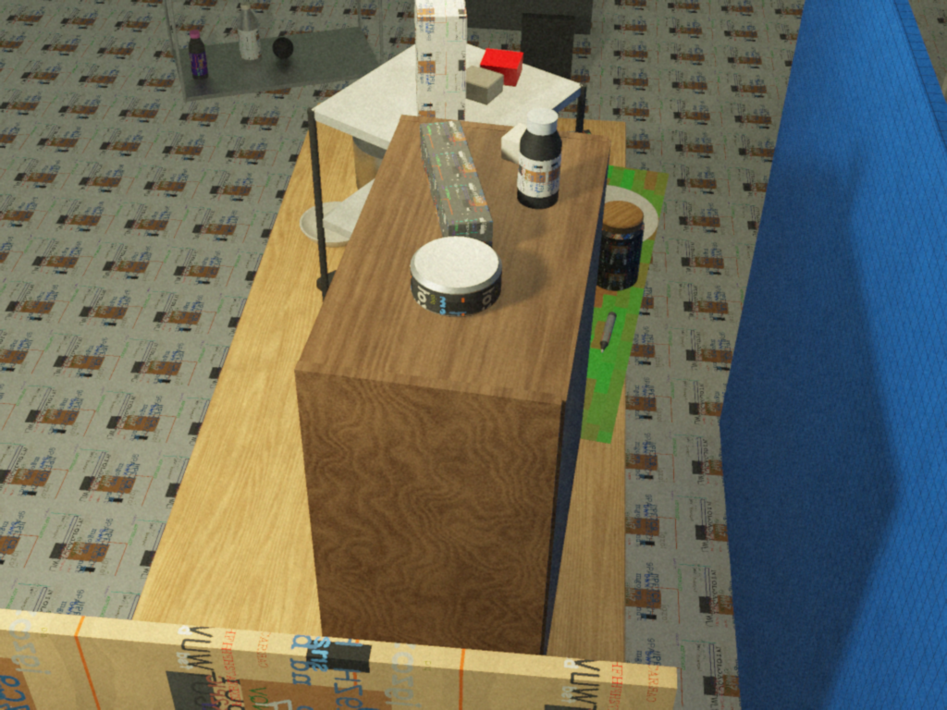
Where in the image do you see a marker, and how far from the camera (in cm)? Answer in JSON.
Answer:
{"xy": [608, 330], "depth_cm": 184.2}

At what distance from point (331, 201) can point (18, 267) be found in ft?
4.763

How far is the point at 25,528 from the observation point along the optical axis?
8.324 ft

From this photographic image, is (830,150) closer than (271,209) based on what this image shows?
Yes

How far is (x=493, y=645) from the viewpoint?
1.318 meters

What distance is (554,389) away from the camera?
109.0cm

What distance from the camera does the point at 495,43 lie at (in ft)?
13.434

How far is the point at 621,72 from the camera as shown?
3967 mm

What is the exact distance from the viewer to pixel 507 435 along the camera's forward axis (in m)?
1.111

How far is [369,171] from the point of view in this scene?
205.7cm

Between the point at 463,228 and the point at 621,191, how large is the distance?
944 mm

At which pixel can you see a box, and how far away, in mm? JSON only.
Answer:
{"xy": [440, 58], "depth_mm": 1505}

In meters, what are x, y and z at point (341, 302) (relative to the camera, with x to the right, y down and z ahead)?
(-0.122, -0.049, 1.174)

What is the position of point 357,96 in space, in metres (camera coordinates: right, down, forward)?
(-0.153, -0.340, 1.662)

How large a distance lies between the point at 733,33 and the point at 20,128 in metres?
2.268

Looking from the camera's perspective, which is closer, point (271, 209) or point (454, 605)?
point (454, 605)

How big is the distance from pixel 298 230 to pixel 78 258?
1374mm

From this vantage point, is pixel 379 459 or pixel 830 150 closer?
pixel 379 459

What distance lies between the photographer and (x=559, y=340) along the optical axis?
3.736 feet
